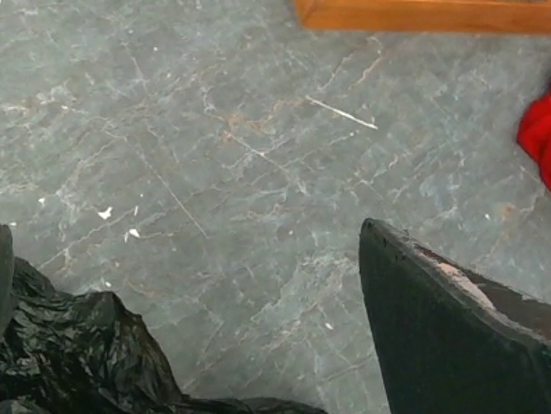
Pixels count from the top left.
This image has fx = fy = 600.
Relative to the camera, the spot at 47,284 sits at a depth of 381 millimetres.
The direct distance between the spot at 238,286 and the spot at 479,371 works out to 352 millimetres.
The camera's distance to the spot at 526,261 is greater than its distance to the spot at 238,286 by 107 millimetres.
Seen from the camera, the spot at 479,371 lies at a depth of 94 millimetres.
